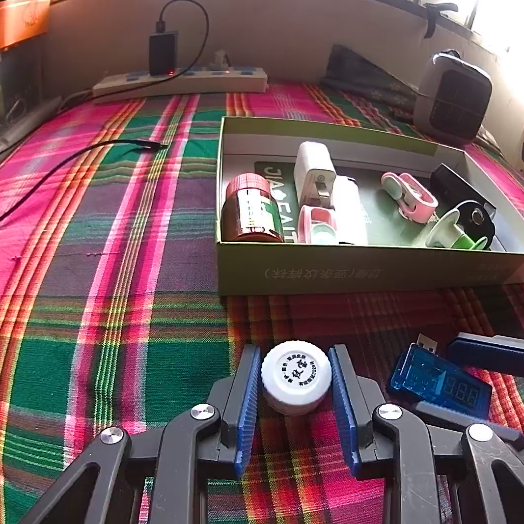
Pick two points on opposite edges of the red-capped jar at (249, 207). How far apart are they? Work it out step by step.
Real size ≈ 2.9 cm
Opposite edges: (222, 207), (278, 207)
Size in the image = 278 − 222 = 56 px
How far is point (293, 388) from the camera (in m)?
0.103
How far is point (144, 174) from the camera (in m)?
0.203
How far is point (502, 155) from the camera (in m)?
0.441
